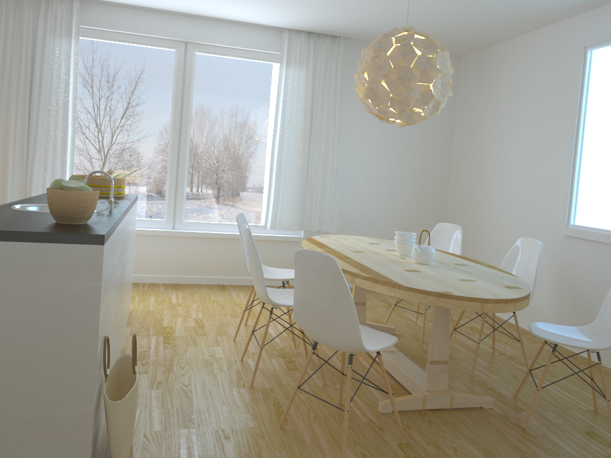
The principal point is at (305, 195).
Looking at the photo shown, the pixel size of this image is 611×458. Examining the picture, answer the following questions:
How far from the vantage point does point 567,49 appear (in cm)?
444

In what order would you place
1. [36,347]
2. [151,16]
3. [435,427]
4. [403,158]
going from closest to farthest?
[36,347]
[435,427]
[151,16]
[403,158]

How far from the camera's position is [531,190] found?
4.75 metres

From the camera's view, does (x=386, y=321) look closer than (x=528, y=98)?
Yes

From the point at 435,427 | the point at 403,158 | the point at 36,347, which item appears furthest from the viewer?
the point at 403,158

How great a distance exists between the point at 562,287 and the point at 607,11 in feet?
7.17

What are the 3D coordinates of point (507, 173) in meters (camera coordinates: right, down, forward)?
(1.95, -0.22, 5.10)

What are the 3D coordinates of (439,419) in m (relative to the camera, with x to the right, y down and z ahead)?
(0.70, 1.18, 2.78)

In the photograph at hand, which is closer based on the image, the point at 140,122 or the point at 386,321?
the point at 386,321

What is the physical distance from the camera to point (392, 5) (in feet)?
14.6

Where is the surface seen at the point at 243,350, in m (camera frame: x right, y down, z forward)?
(-0.42, 1.05, 3.59)

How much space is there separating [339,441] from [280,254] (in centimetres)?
328

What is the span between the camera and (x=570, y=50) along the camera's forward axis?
440 centimetres

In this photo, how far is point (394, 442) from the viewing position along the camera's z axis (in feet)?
8.18

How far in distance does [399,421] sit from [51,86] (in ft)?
13.9

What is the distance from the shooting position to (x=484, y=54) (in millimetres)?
5613

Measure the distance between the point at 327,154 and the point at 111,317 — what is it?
3.53 m

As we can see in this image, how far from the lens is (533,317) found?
182 inches

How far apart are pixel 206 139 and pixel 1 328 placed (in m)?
3.75

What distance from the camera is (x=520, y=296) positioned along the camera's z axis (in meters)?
2.55

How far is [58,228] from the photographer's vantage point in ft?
6.64

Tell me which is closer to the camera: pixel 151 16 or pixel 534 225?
pixel 534 225

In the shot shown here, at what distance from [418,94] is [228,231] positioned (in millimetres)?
2980
